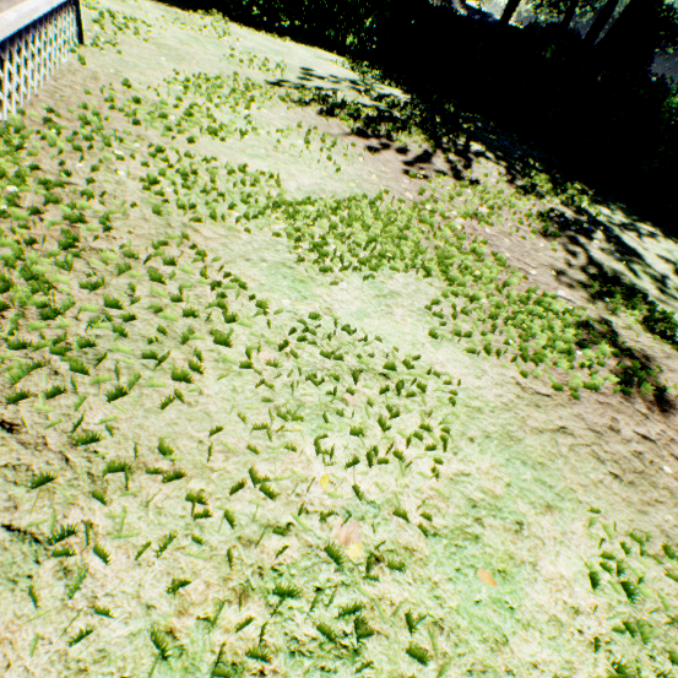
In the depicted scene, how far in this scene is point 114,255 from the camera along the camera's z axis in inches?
117

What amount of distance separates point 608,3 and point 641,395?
32555 mm

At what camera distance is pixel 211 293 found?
3.07m

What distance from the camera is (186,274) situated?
10.3 ft

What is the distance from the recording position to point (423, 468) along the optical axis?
2458mm

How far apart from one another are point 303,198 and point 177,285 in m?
2.09

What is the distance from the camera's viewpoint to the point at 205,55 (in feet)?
28.2

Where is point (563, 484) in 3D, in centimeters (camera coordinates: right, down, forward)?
(151, 97, 264)

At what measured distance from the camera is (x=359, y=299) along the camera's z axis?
3564 mm

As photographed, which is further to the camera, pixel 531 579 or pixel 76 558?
pixel 531 579

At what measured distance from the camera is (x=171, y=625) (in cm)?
158

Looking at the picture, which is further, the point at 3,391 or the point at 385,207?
the point at 385,207

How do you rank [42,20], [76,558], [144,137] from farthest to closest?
[42,20] → [144,137] → [76,558]

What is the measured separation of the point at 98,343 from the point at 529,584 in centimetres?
283

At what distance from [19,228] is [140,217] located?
0.87 m

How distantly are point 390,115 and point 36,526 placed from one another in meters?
9.21

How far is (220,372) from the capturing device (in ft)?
8.39

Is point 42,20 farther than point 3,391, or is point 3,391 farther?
point 42,20

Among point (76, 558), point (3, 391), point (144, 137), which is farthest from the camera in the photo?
point (144, 137)

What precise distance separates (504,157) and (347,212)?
6319 mm

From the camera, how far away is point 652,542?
2.51 metres

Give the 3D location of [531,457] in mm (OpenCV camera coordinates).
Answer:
(1346, 823, 2741)

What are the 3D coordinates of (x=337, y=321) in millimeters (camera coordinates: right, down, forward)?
(-8, -152, 3273)
